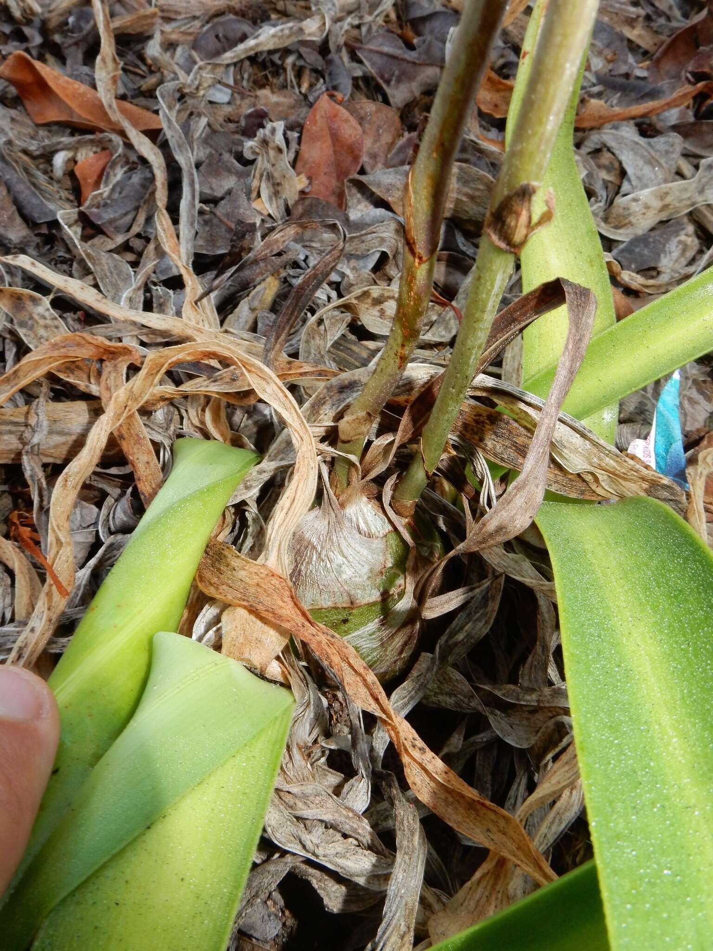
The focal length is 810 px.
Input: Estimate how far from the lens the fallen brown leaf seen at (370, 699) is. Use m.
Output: Depth: 0.242m.
